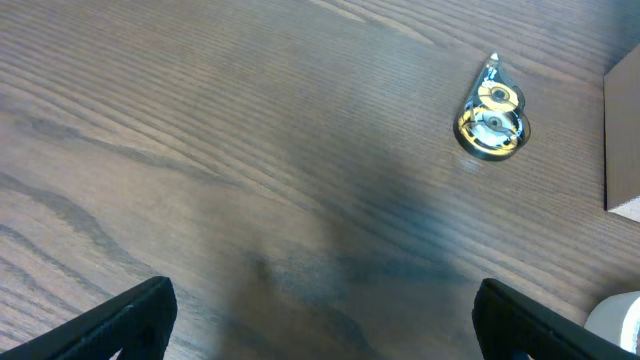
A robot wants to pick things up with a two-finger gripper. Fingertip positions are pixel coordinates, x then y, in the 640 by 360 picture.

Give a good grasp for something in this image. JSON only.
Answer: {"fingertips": [[455, 91], [544, 128]]}

